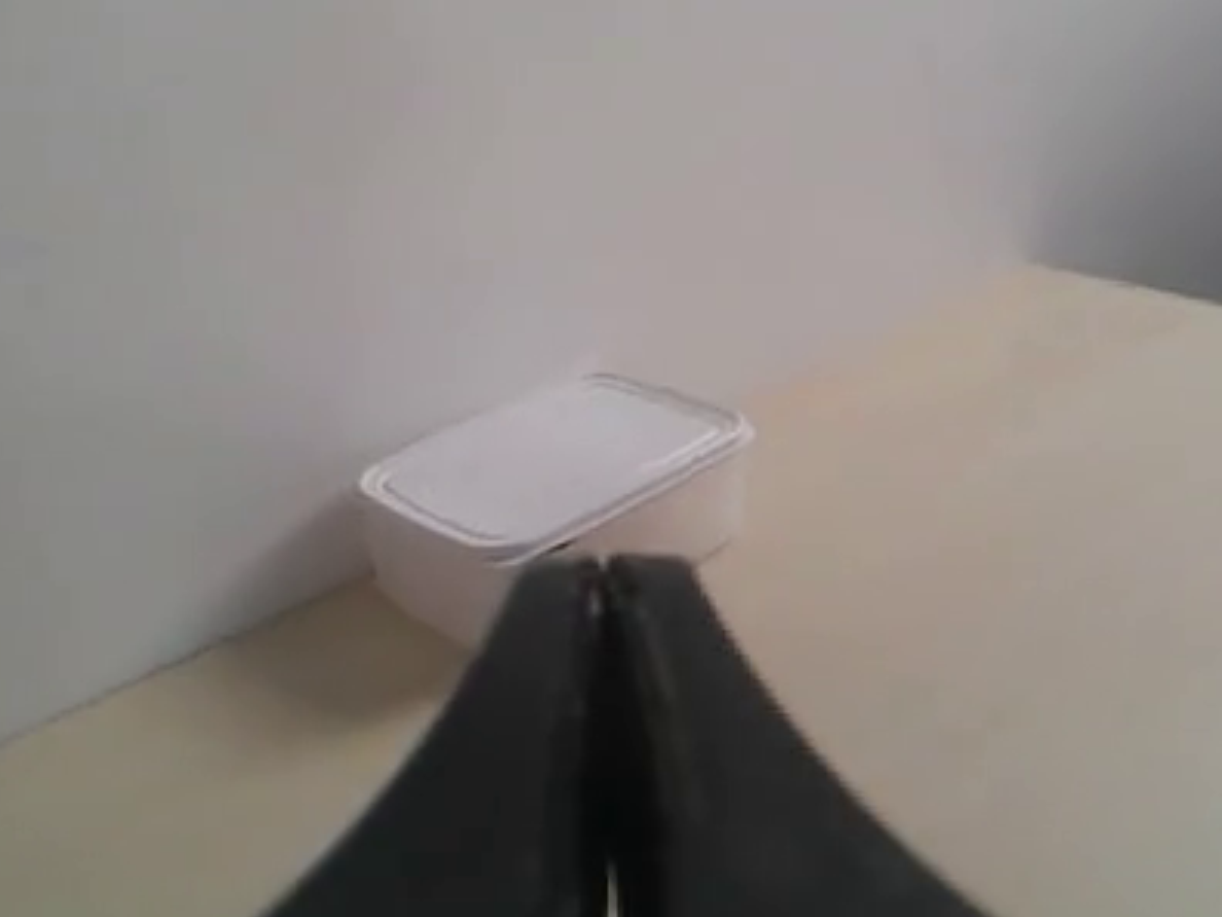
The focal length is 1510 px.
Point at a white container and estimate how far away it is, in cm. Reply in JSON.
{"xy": [603, 464], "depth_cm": 75.3}
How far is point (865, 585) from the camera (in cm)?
73.8
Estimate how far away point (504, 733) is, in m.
0.088
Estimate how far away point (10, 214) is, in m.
0.630
